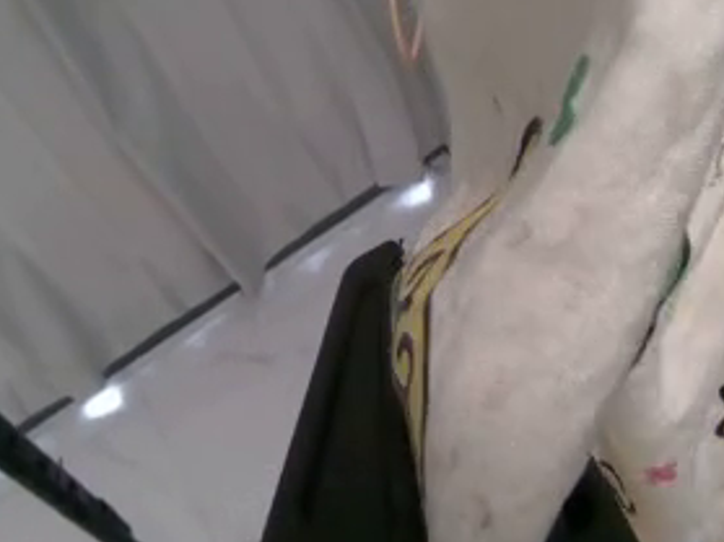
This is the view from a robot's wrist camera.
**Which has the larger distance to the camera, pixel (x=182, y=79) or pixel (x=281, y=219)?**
Pixel (x=281, y=219)

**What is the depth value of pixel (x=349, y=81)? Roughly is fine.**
5 feet

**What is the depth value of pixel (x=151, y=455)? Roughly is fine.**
5 feet

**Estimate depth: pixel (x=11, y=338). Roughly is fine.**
5 feet

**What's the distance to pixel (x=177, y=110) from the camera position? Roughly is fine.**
5 feet

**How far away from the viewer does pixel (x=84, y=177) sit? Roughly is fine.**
5 feet

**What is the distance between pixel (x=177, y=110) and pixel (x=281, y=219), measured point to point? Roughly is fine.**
1 foot

